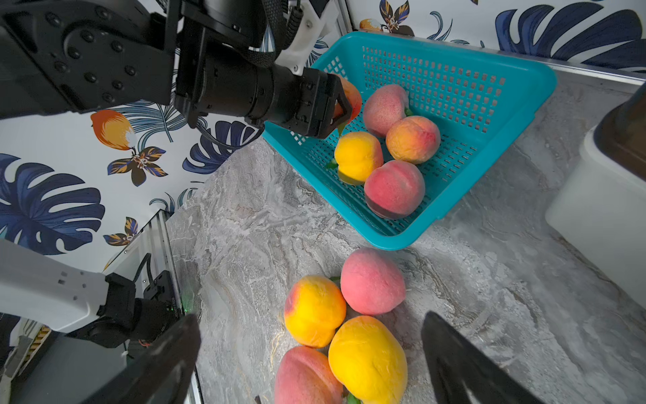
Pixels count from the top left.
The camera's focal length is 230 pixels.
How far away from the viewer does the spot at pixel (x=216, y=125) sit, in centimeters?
61.8 centimeters.

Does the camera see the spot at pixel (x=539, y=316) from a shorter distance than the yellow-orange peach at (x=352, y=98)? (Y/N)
Y.

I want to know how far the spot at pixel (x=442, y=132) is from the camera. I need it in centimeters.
37.4 centimeters.

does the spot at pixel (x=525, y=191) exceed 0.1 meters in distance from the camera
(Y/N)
Y.

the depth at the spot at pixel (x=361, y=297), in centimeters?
25.8 centimeters.

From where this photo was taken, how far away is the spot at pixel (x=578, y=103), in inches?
12.1 inches.

